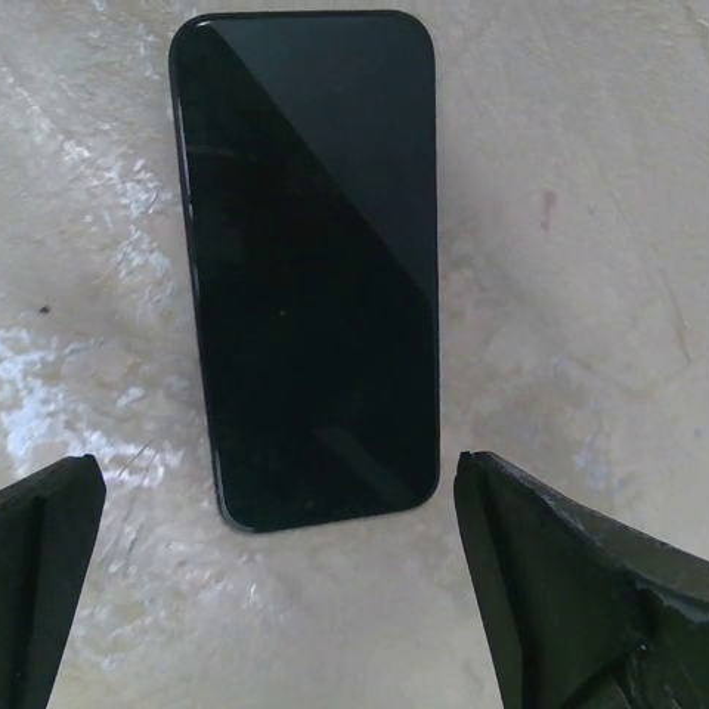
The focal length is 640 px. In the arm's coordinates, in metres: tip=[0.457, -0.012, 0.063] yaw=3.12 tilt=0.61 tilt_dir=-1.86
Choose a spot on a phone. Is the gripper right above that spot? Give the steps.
Phone: pixel (310, 266)
Going straight down, the gripper lands at: (260, 409)
Error right in the image ≈ 0.015 m
Error up in the image ≈ 0.042 m
Image right, in the arm's axes = (cos(yaw), sin(yaw)) = (cos(3.12), sin(3.12)) = (-1.000, 0.022)
Image up, in the arm's axes = (-sin(yaw), cos(yaw)) = (-0.022, -1.000)
Move = error right × image right + error up × image up = 0.015 × (-1.000, 0.022) + 0.042 × (-0.022, -1.000) = (-0.016, -0.042) m
Goal = tip + move = (0.457, -0.012) + (-0.016, -0.042) = (0.441, -0.054) m
Length of the move = √((-0.016)² + (-0.042)²) = 0.045 m
Lined up (within 0.02 m)? 0.045 ≥ 0.02, so no
